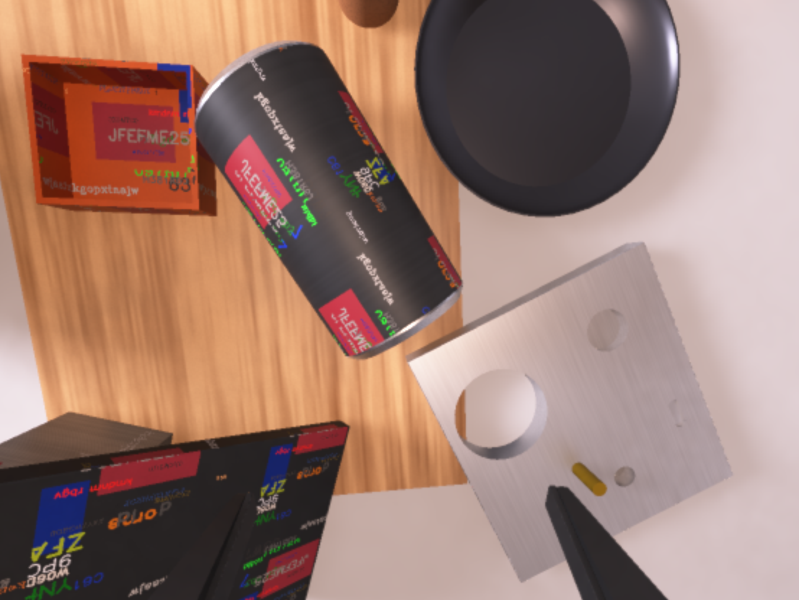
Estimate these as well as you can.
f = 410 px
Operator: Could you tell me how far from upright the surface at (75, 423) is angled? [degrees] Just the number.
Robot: 0
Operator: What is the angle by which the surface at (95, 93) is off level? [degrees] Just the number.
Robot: 2
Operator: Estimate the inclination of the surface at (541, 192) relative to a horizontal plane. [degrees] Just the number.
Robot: 29
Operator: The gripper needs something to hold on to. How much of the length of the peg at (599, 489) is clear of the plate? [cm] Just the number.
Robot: 2.3
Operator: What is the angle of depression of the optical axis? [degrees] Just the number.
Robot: 85
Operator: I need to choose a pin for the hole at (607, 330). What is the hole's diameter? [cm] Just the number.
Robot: 2.3
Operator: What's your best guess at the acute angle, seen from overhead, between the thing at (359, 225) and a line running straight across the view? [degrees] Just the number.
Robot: 58
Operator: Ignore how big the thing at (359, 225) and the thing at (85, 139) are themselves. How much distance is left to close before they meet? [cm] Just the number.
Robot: 0.7
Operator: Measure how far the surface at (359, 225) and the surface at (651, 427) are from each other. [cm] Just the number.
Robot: 20.0
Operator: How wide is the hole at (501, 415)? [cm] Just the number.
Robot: 5.2
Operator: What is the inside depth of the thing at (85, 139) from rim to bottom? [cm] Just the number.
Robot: 2.0
